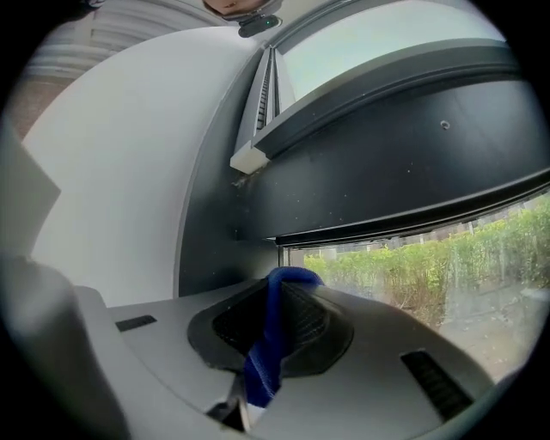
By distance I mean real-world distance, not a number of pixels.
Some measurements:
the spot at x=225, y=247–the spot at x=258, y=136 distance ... 3.9 inches.
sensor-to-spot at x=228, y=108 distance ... 5.7 inches.
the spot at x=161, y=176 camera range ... 4.5 inches.
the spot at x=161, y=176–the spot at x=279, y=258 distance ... 6.7 inches.
